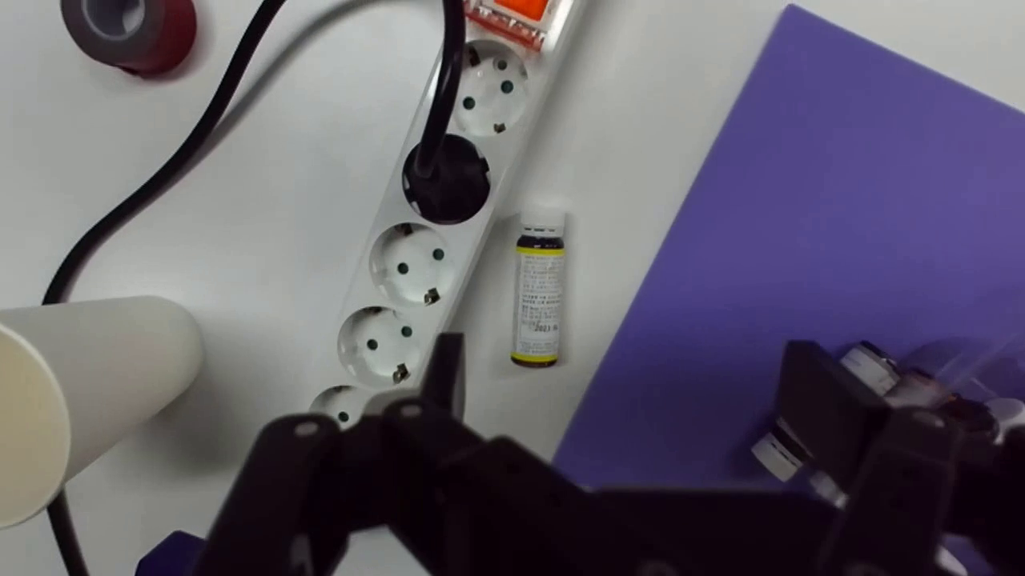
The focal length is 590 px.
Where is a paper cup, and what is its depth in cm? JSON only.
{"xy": [105, 376], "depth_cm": 24.8}
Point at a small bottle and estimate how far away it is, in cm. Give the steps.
Location: (539, 299)
Opposite edges: (535, 367), (543, 209)
Size in the image = sqrt((543 - 535)^2 + (367 - 209)^2) = 158 px
Actual size: about 7.8 cm
Depth = focal length * actual size / size in the image = 590 * 7.8 / 158 = 29.1 cm
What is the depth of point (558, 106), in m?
0.293
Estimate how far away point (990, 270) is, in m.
0.286
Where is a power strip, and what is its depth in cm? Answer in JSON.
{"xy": [408, 264], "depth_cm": 28.9}
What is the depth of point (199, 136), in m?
0.299
